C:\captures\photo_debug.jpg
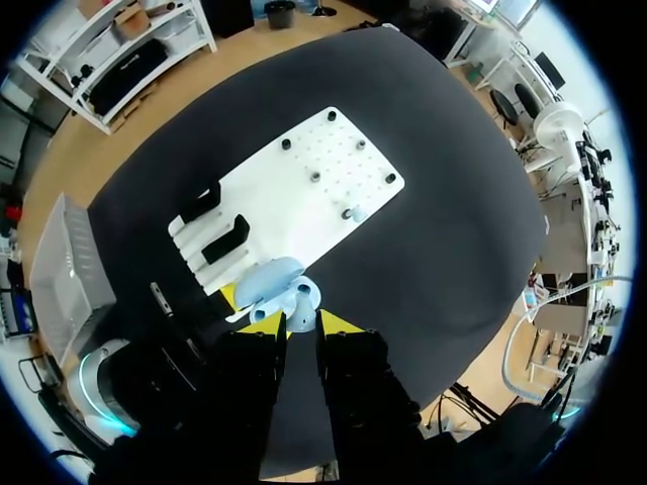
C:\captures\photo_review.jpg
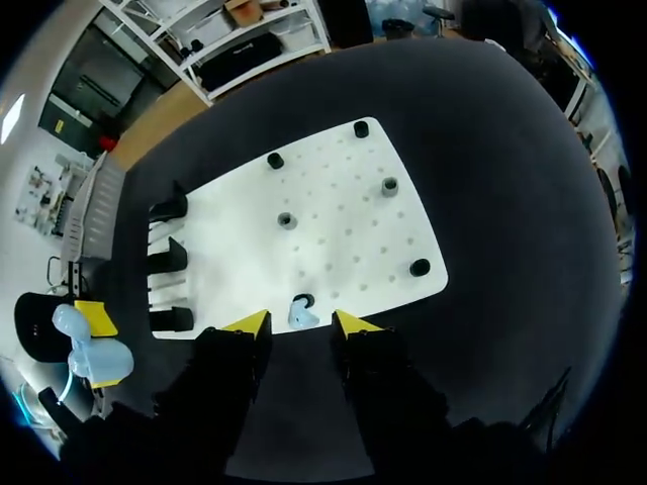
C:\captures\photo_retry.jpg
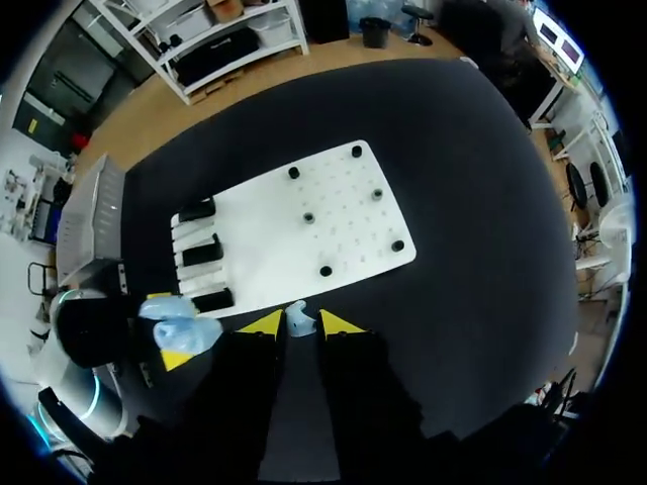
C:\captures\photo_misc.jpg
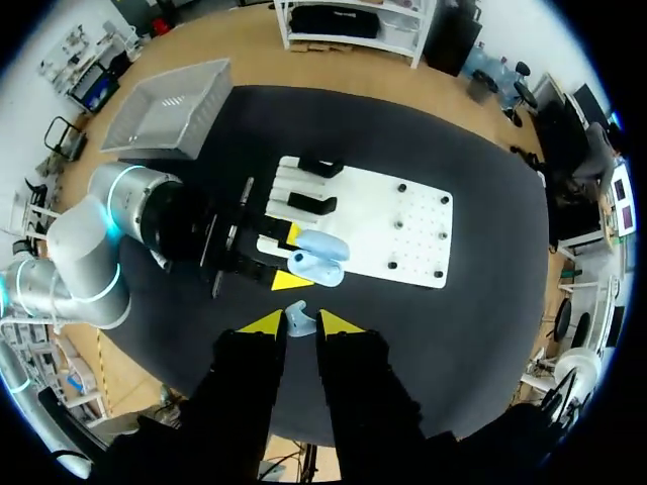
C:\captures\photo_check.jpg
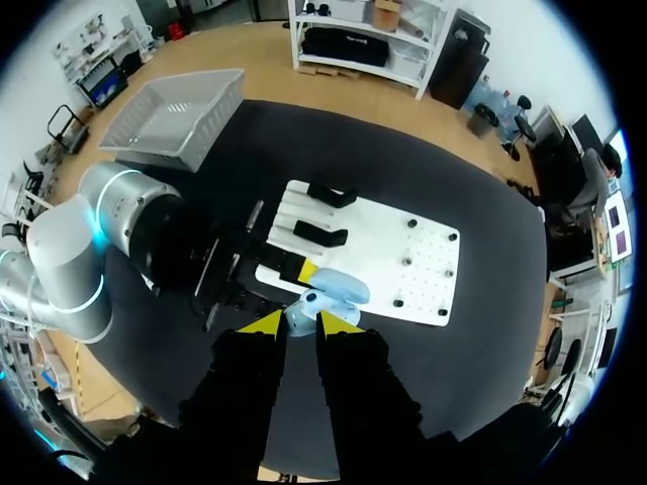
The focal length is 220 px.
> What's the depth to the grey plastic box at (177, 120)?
39.2 cm
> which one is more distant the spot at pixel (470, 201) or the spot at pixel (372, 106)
The spot at pixel (372, 106)
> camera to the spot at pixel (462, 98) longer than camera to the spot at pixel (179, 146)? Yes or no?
Yes
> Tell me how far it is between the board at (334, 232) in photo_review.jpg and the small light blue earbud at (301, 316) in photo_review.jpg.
6.4 cm
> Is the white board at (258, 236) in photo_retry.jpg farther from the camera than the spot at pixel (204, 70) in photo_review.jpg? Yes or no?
No
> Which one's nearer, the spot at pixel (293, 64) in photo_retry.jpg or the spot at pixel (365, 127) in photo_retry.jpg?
The spot at pixel (365, 127) in photo_retry.jpg
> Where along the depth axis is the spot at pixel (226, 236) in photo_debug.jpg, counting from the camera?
23.0 cm
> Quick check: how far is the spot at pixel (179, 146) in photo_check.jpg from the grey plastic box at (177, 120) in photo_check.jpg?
9.9 cm
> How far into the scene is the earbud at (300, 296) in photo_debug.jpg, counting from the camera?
13.3 cm
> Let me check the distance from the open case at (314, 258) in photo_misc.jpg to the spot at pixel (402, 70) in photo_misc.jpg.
189.7 cm
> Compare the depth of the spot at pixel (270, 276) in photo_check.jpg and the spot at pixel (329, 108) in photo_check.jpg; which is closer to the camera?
The spot at pixel (270, 276) in photo_check.jpg
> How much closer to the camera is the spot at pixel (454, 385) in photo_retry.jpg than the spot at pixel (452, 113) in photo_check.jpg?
120.9 cm
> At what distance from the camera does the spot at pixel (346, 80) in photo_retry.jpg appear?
28.3 cm
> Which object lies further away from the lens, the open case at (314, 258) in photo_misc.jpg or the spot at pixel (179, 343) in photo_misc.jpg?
The spot at pixel (179, 343) in photo_misc.jpg
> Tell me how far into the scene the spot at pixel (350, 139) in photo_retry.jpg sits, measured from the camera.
25.6 cm
